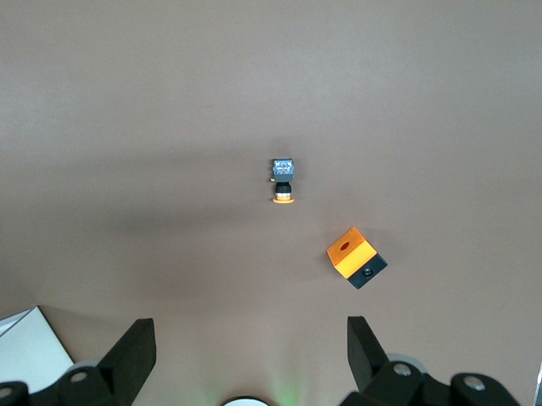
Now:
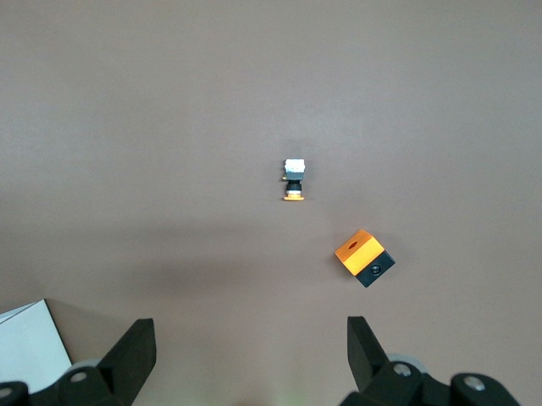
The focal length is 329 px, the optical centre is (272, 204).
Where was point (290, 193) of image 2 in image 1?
[279, 195]
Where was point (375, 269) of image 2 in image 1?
[367, 271]
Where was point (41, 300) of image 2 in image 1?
[35, 307]
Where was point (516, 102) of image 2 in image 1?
[523, 88]
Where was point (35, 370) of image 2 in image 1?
[36, 378]
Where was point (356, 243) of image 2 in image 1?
[348, 244]
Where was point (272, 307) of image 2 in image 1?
[265, 304]
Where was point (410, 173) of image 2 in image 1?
[405, 168]
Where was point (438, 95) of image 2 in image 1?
[438, 82]
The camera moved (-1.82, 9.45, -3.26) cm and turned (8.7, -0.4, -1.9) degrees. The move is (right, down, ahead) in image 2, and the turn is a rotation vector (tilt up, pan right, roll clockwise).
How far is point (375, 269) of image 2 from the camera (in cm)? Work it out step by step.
Match in image 1: (367, 271)
Lens distortion: small
Corrected for the turn = (367, 271) rotated by (-8.7, 0.4, 1.9) degrees = (371, 329)
Disparity in y = 329 - 269 = 60 px
Pixels from centre = 329 - 204 = 125 px
Depth = (focal length * move down - pixels from centre * move ahead) / disparity = (329 * 9.45 - 125 * (-3.26)) / 60 = (3109.05 - (-407.5)) / 60 = 3516.55 / 60 = 58.6 cm
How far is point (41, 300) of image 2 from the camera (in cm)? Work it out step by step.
Match in image 1: (35, 307)
Lens distortion: small
Corrected for the turn = (35, 307) rotated by (-8.7, 0.4, 1.9) degrees = (20, 356)
Disparity in y = 356 - 300 = 56 px
Pixels from centre = 356 - 204 = 152 px
Depth = (focal length * move down - pixels from centre * move ahead) / disparity = (329 * 9.45 - 152 * (-3.26)) / 56 = (3109.05 - (-495.52)) / 56 = 3604.57 / 56 = 64.4 cm
